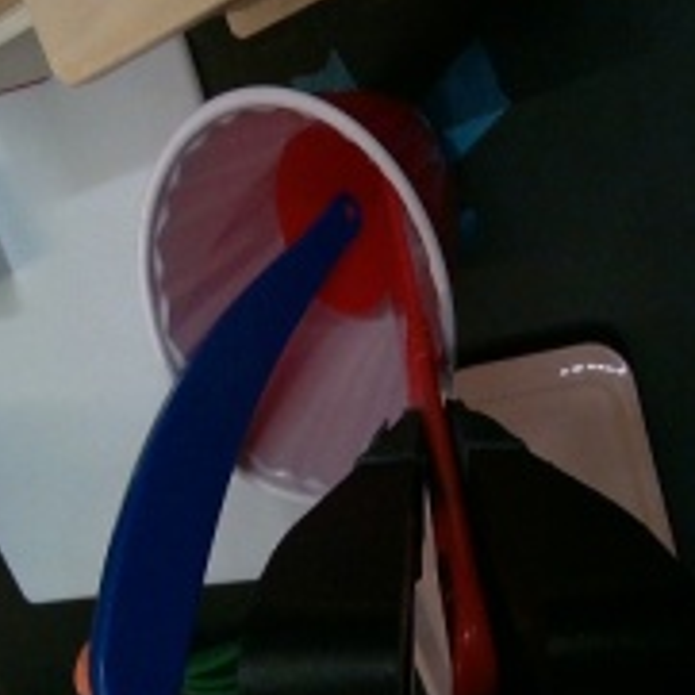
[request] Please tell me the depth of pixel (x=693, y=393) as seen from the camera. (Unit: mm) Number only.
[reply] 269
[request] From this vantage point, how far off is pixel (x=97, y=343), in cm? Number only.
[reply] 37.2
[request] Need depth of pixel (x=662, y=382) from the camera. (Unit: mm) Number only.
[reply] 272
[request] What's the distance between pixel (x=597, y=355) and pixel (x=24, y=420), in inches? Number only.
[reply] 14.2
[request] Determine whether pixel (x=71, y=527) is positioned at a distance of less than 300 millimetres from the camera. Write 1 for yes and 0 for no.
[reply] 0
